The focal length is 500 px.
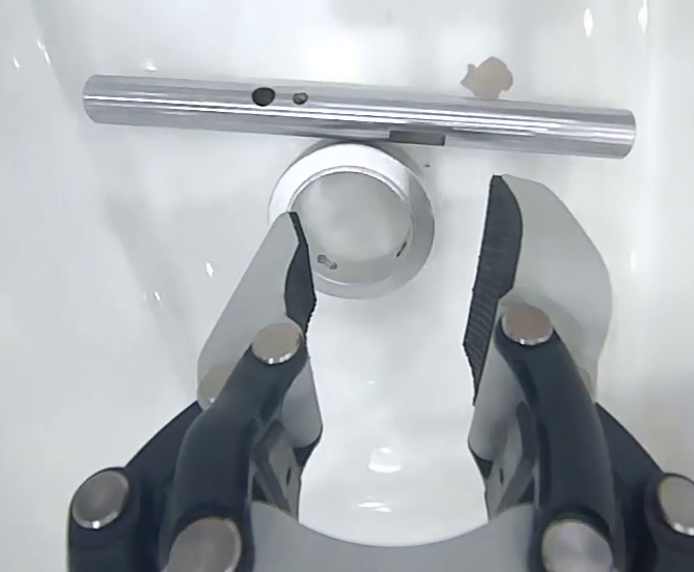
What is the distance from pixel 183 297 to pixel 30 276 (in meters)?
0.054

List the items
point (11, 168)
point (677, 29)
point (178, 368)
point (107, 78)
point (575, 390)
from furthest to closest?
point (178, 368) → point (11, 168) → point (107, 78) → point (677, 29) → point (575, 390)

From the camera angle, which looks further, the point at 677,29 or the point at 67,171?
the point at 67,171

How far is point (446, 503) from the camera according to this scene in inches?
9.26

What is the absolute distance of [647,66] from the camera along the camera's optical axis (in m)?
0.130

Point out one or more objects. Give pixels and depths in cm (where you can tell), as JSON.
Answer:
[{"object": "metal rod", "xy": [357, 118], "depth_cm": 14.4}, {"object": "metal ring", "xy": [412, 228]}]

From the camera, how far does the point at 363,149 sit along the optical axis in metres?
0.150

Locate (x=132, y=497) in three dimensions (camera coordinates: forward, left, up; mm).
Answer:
(78, 29, -29)

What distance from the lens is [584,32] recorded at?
0.127 m

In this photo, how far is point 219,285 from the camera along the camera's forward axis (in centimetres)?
19.0

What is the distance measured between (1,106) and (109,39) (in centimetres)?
4.2

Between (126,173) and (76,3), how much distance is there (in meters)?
0.054

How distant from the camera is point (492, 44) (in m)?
0.133

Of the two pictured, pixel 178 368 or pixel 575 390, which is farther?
pixel 178 368

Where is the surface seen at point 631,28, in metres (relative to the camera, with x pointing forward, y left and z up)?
(0.124, -0.080, 0.071)

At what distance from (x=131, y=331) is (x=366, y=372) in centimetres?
8.9

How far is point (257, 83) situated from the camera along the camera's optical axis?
14.9 cm

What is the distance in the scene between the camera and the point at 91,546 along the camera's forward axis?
7.5 cm
